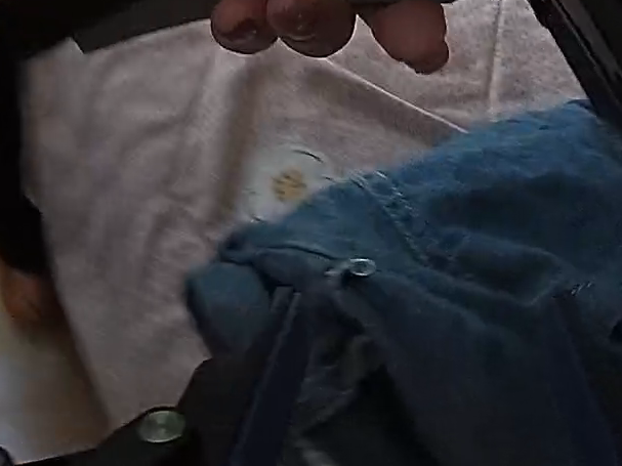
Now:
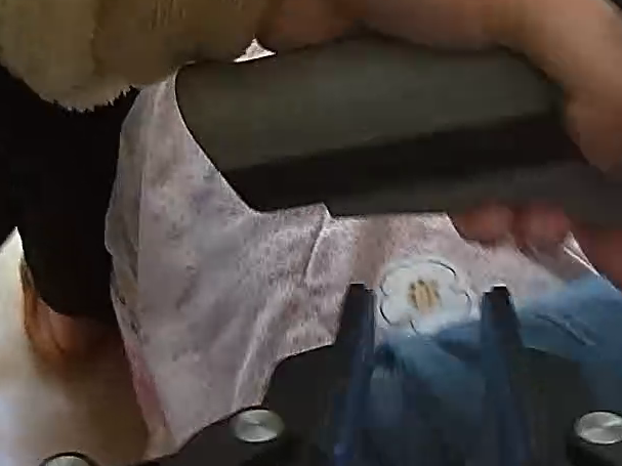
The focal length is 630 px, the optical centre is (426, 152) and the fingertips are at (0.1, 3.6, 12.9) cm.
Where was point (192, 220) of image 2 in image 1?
[78, 153]
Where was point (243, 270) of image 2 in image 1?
[120, 191]
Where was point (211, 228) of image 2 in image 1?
[93, 158]
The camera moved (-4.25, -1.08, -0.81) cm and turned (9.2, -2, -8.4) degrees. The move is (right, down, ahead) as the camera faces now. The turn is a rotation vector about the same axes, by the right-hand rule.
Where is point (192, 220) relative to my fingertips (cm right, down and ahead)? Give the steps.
Match in image 1: (78, 153)
Lens distortion: too large to triangulate
Depth by eye ≈ 24.8 cm
Right of the camera ≈ -9.7 cm
Down from the camera ≈ 2.9 cm
Offset = (right, down, depth) - fingertips = (-9.7, 2.9, 24.8) - (0.1, 3.6, 12.9) = (-9.8, -0.7, 11.9) cm
Between the fingers? no
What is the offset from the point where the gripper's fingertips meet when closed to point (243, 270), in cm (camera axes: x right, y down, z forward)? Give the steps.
Match in image 1: (120, 191)
Lens distortion: too large to triangulate
Depth by eye ≈ 22.5 cm
Right of the camera ≈ -6.8 cm
Down from the camera ≈ 4.4 cm
Offset = (right, down, depth) - fingertips = (-6.8, 4.4, 22.5) - (0.1, 3.6, 12.9) = (-6.9, 0.8, 9.6) cm
Between the fingers? no
